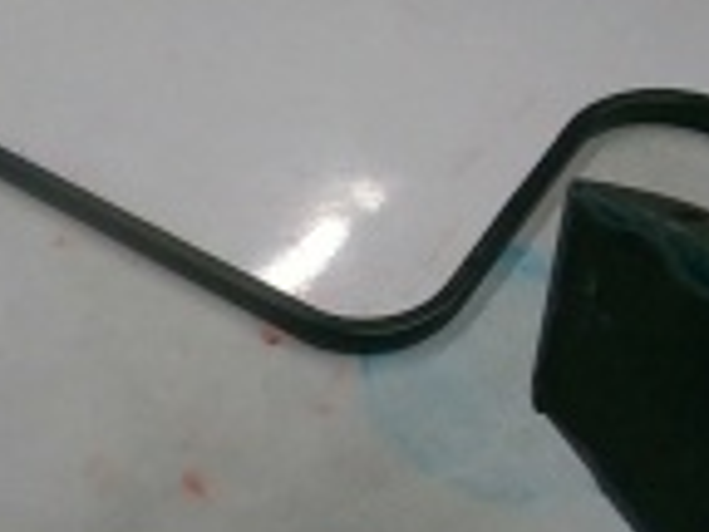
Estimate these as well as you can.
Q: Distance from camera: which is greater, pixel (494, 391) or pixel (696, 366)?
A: Pixel (494, 391).
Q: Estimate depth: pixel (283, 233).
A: 18.4 cm.
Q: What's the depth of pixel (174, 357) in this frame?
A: 16.8 cm.
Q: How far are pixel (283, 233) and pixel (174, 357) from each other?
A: 3.0 cm.
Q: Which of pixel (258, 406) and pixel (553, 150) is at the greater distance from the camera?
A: Pixel (553, 150).
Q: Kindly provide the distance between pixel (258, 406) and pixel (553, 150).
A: 7.5 cm.
